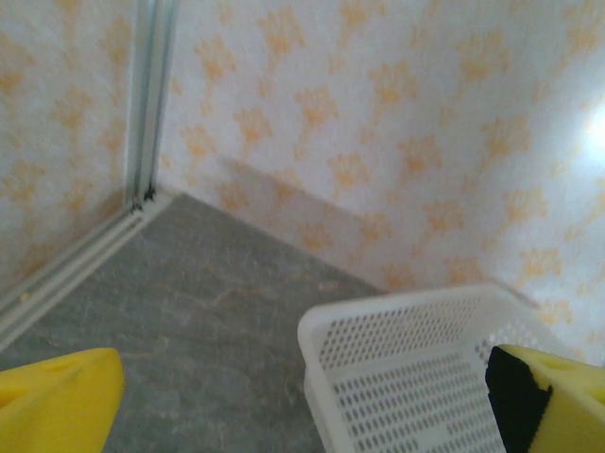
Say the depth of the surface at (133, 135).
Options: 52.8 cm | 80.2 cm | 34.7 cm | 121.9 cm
52.8 cm
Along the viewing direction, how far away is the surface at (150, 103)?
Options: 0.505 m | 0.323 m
0.505 m
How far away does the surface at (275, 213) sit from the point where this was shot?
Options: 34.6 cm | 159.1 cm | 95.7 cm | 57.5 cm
57.5 cm
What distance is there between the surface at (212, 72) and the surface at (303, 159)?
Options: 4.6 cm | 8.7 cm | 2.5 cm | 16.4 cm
16.4 cm
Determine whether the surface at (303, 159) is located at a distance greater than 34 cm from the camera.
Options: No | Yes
Yes
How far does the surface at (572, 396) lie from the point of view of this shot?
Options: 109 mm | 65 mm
65 mm
